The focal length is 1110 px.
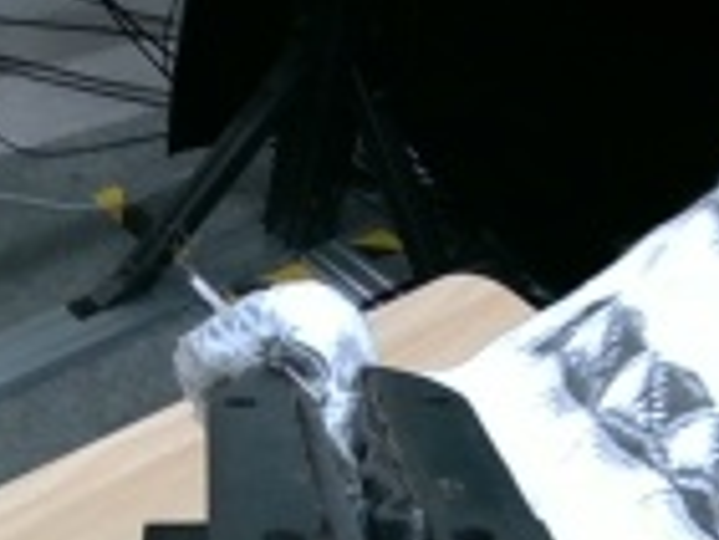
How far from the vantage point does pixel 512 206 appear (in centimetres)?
140.3

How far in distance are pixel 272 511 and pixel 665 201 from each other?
47.34 inches

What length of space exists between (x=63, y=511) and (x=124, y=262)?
1.041m

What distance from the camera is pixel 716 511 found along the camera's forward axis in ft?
0.337

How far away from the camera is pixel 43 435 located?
1.280 m

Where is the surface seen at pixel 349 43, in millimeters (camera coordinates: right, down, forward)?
(-17, -272, 1384)

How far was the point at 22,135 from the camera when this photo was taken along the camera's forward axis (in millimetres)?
1743

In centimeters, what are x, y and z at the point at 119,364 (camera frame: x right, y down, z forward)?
(-30.7, 12.1, 138.7)

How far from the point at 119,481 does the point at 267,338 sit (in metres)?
0.382

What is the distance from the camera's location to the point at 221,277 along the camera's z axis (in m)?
1.531

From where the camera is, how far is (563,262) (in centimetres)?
137.1

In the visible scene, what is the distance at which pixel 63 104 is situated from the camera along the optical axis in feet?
5.979

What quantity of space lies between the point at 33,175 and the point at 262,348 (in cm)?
164.5

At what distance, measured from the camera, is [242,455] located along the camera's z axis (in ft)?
0.261

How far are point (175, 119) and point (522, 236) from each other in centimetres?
47.9

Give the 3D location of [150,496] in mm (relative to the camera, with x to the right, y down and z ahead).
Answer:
(-87, 95, 449)

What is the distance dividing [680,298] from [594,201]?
1.203 m

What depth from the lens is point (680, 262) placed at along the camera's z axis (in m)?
0.154
